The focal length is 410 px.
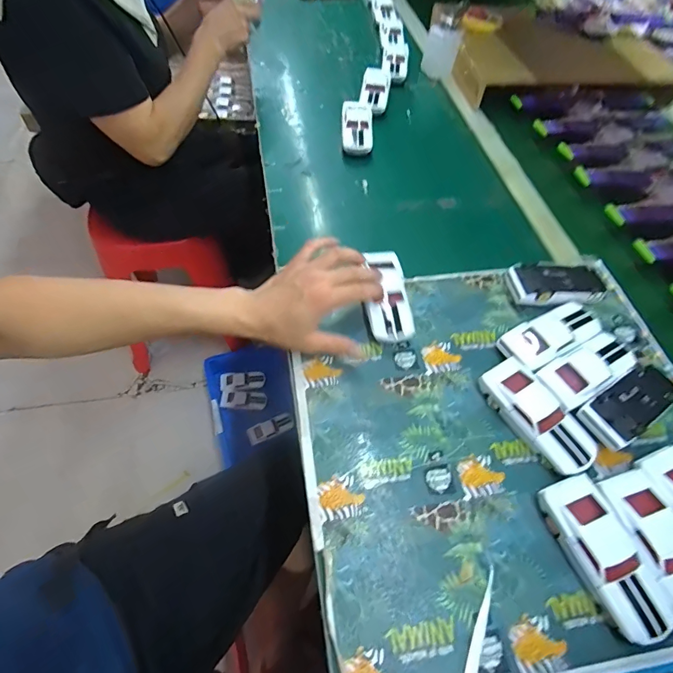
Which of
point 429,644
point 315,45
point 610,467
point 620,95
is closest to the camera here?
point 429,644

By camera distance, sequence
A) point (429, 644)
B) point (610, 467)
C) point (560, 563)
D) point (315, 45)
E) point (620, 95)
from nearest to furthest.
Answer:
point (429, 644) < point (560, 563) < point (610, 467) < point (620, 95) < point (315, 45)

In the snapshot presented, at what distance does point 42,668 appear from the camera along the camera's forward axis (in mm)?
321

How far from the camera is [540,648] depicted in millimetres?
344

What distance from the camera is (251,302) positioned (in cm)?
44.4

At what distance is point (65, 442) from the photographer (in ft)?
4.056

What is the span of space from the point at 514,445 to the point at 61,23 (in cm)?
85.3

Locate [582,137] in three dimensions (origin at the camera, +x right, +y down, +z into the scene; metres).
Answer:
(0.443, -0.358, 0.739)

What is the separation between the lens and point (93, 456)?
1.258m

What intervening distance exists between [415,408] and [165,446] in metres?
1.084

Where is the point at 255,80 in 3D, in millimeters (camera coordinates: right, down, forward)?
(-170, -534, 856)

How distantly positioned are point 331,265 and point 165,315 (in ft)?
0.607

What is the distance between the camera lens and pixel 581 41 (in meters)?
0.894

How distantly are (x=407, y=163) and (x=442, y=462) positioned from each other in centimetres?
50.6

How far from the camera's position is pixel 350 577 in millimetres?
364

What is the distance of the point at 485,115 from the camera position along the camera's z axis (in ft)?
2.617

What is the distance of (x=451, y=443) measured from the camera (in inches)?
17.25

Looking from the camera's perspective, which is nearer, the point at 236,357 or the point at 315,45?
the point at 315,45

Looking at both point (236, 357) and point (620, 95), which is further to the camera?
point (236, 357)

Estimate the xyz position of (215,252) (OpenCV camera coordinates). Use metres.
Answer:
(-0.307, -0.213, 1.040)

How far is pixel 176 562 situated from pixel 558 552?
1.523 feet

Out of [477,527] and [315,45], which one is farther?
[315,45]

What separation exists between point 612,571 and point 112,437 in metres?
1.313
